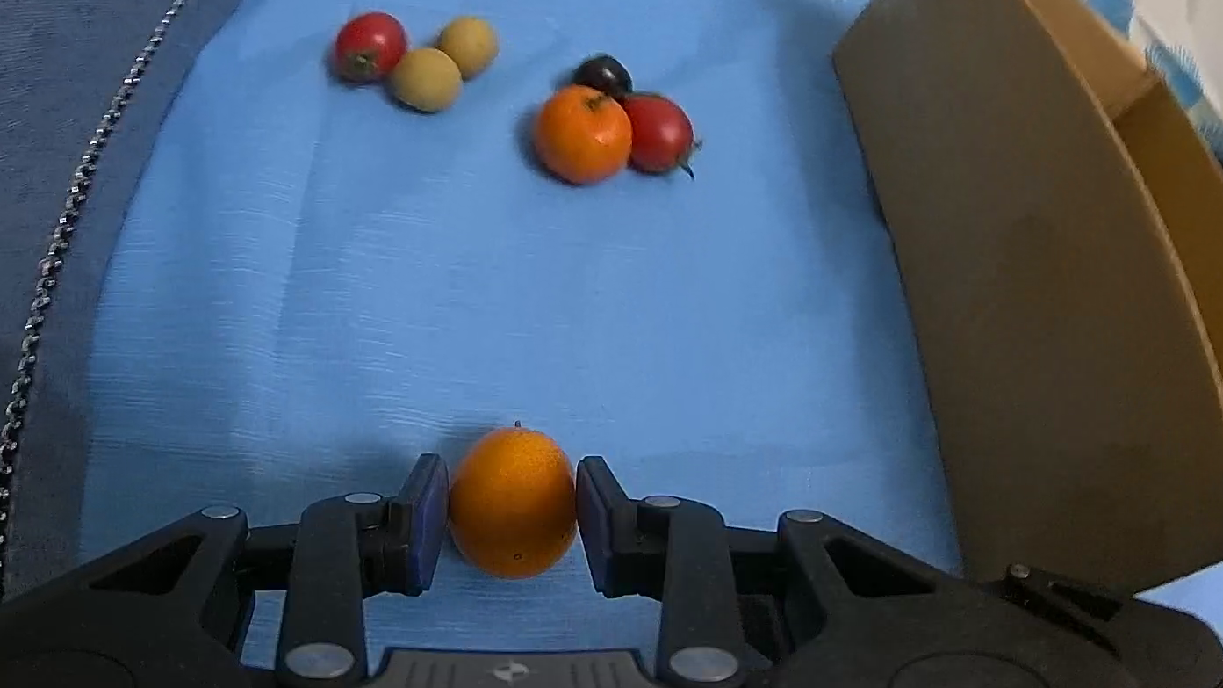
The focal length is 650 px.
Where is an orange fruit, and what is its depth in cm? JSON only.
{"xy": [512, 513], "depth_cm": 14.8}
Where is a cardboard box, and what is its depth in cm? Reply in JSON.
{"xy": [1062, 219], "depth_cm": 18.5}
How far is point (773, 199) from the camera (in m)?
0.284
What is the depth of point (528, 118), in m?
0.270
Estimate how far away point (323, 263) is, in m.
0.216
